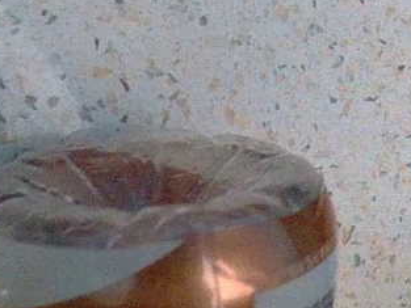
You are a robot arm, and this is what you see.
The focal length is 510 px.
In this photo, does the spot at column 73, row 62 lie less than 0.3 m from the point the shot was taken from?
yes
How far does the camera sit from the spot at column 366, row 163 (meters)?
0.155 m
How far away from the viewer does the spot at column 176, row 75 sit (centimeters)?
12.4 cm
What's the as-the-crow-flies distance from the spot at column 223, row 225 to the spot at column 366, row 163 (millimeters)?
98 mm
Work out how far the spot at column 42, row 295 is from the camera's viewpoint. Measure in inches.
2.5 in
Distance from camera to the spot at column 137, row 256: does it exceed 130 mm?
no
